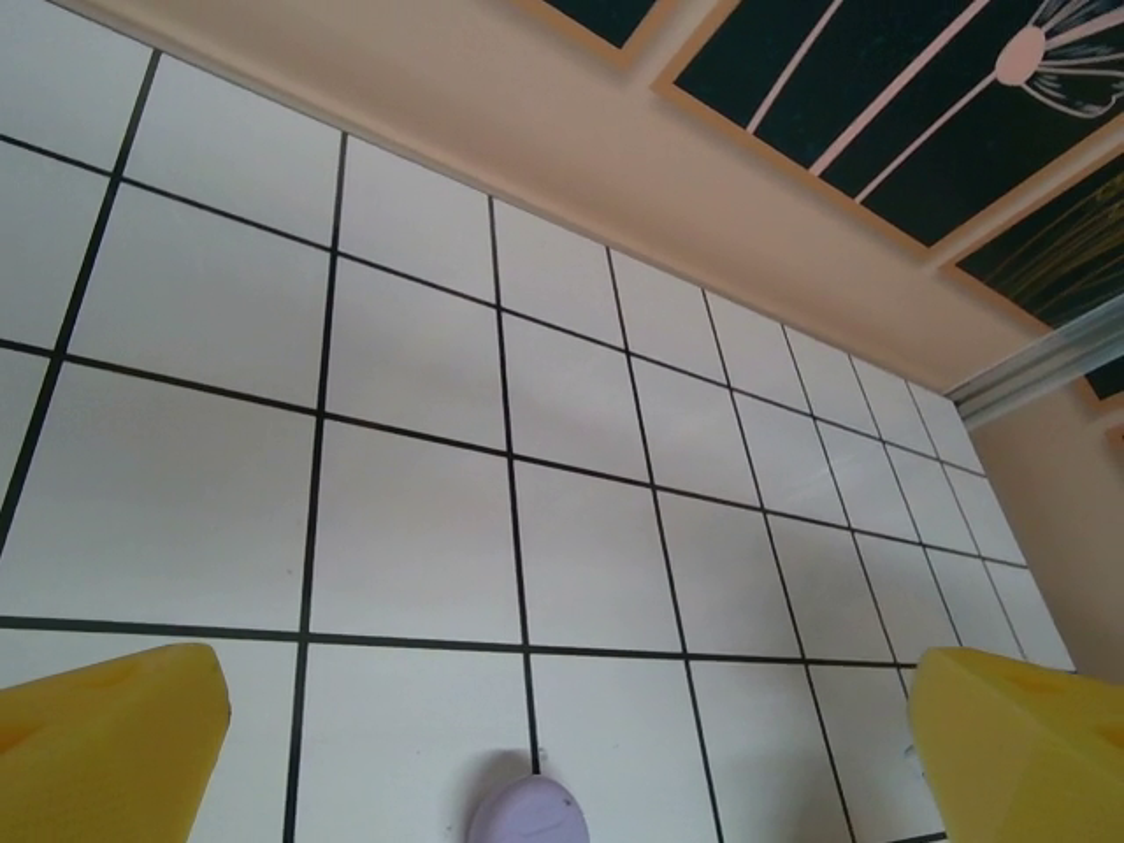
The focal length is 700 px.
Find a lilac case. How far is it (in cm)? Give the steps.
Location: (522, 814)
Opposite edges: (468, 807), (580, 807)
Size in the image = 580 − 468 = 112 px
Real size ≈ 4.4 cm
Distance = focal length × real size ÷ size in the image = 700 × 4.4 ÷ 112 = 27.5 cm
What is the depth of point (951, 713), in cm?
8.4
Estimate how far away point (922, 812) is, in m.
0.415
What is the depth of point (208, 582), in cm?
25.3
